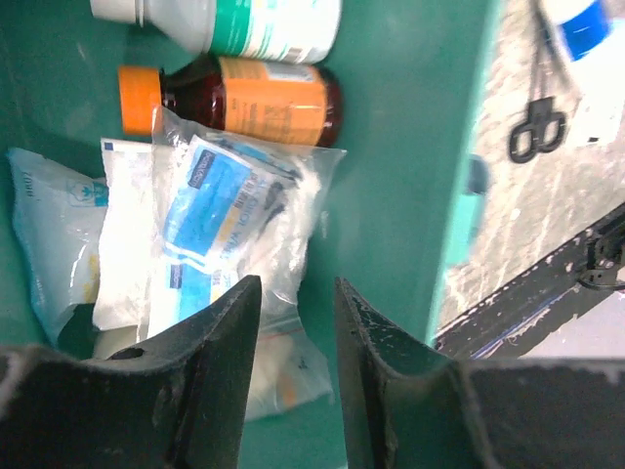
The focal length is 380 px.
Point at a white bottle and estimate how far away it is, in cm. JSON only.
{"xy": [291, 31], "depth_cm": 16.5}
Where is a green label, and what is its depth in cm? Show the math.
Position in the image: (232, 14)
Endpoints: (214, 24), (248, 28)
Apparent size = √((248 − 214)² + (28 − 24)²) = 34 px
Physical size ≈ 1.4 cm
Distance from the camera = focal length × physical size ÷ apparent size = 380 × 1.4 ÷ 34 = 15.6 cm
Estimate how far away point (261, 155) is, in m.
0.163
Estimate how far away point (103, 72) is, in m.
0.175
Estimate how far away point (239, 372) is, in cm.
11.4
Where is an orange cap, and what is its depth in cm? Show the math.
Position in the image: (140, 82)
Endpoints: (139, 66), (139, 134)
Apparent size = 134 − 66 = 68 px
Physical size ≈ 2.7 cm
Distance from the camera = focal length × physical size ÷ apparent size = 380 × 2.7 ÷ 68 = 15.1 cm
